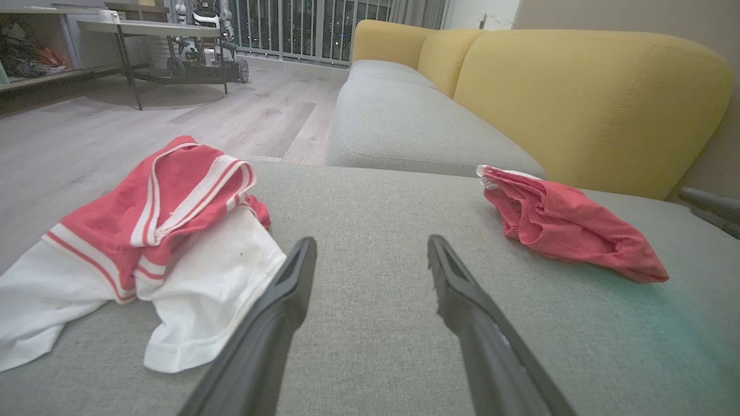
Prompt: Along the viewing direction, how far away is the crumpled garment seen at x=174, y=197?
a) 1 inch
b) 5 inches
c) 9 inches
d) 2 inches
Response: c)

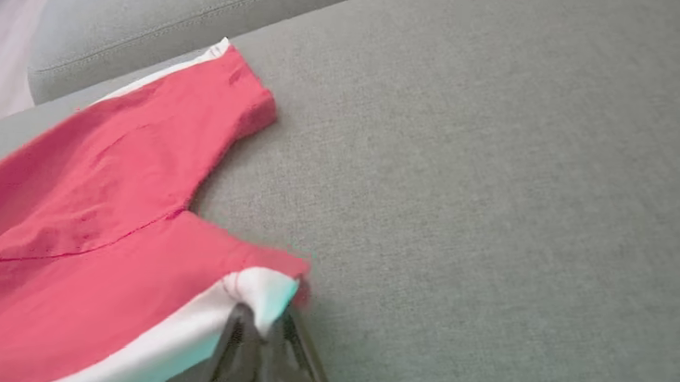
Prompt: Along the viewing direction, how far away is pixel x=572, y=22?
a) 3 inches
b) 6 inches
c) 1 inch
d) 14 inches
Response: d)

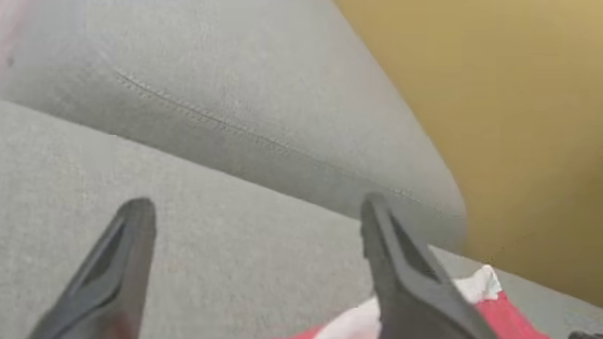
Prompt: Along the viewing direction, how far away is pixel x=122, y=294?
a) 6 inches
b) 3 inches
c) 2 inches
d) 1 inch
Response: b)

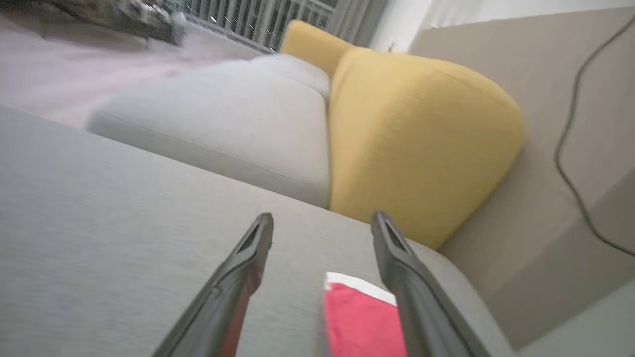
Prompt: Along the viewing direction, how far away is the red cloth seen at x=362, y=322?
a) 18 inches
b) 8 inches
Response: b)

